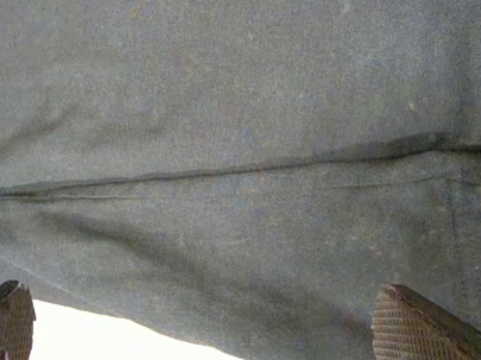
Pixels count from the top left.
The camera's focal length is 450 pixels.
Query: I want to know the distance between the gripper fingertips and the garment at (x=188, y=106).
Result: ~149 millimeters
